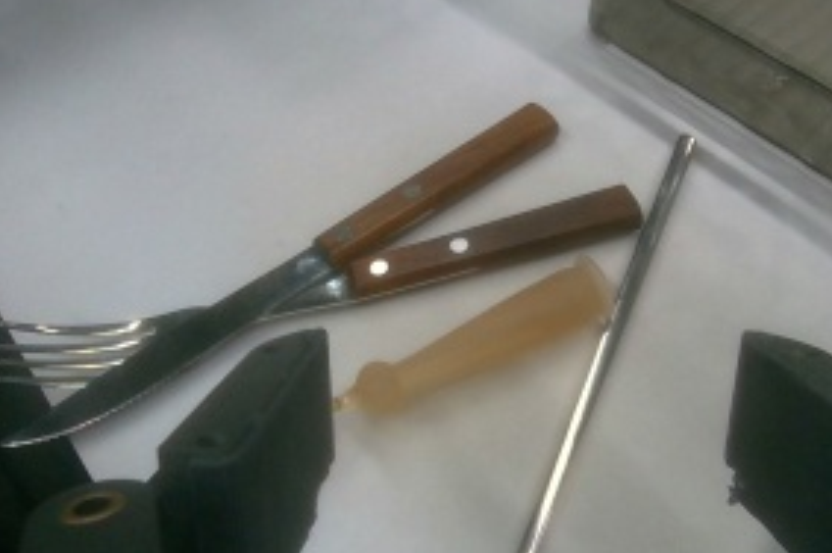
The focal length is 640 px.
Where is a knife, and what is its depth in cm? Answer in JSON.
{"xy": [518, 136], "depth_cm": 22.9}
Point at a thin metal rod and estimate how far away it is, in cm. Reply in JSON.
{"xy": [665, 198], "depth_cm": 22.3}
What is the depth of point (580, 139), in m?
0.24
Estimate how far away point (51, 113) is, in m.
0.26
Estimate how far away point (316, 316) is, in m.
0.21
